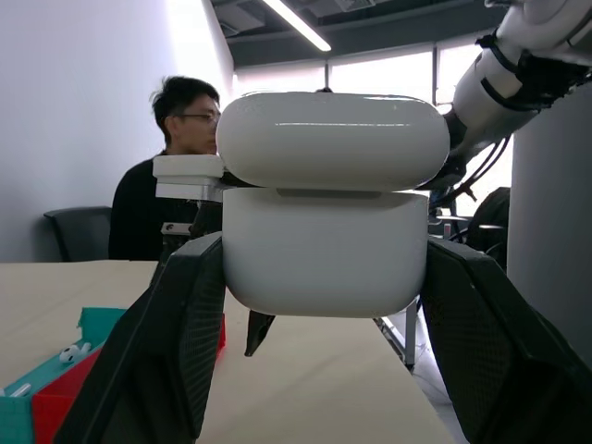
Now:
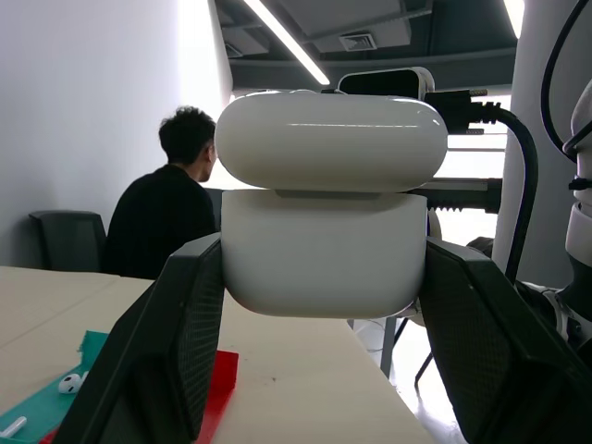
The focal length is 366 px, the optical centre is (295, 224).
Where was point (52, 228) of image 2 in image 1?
[67, 225]
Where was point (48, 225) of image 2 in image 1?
[63, 222]
